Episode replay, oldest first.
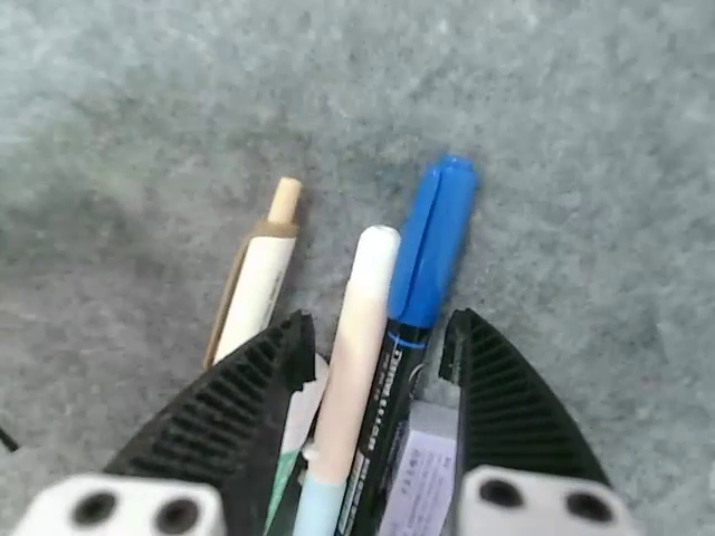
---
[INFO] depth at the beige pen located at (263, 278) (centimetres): 12.4
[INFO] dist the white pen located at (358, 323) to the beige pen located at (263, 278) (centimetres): 2.6
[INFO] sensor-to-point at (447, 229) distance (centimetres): 11.8
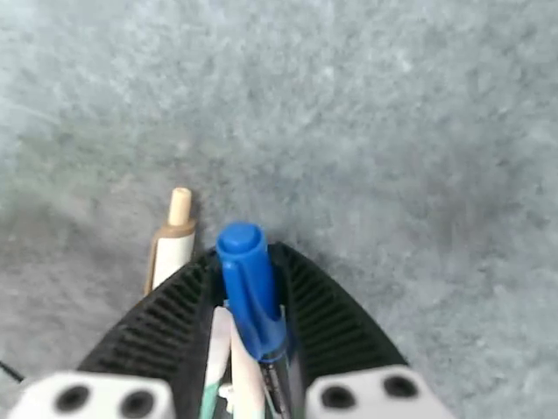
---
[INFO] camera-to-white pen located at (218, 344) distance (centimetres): 12.9
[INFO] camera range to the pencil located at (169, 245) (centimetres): 12.5
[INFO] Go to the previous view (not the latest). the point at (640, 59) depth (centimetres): 11.2
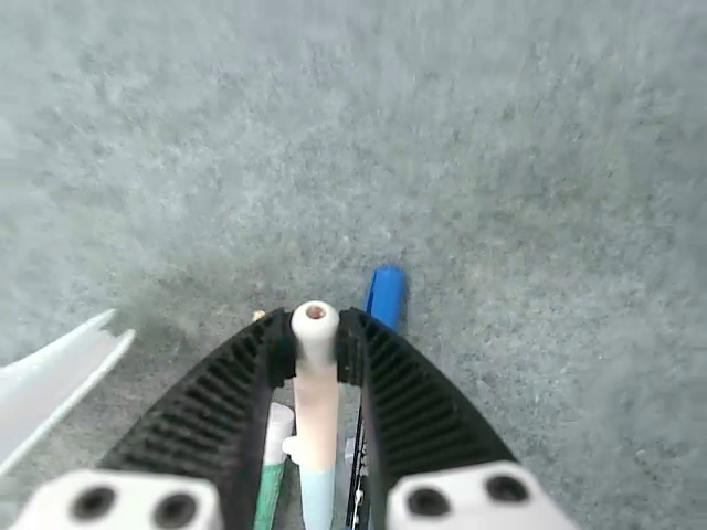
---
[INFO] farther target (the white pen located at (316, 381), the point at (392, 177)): point at (392, 177)
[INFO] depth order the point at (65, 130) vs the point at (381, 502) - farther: point at (65, 130)
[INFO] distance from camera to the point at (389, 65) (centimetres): 21.0
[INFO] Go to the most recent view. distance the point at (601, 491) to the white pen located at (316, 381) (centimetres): 16.6
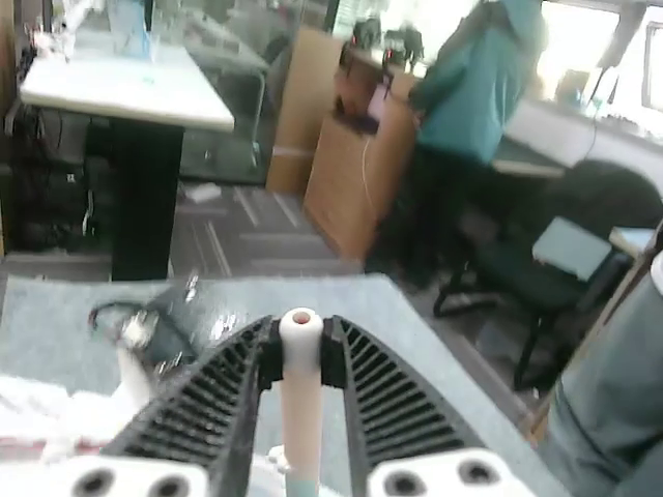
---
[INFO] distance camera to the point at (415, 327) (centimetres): 75.1
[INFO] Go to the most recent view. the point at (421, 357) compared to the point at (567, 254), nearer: point at (421, 357)
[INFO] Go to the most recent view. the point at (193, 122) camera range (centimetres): 121.3
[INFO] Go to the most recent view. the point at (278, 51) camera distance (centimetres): 235.5
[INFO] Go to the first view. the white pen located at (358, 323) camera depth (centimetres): 12.6
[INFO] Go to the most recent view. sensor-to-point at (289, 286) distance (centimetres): 74.6
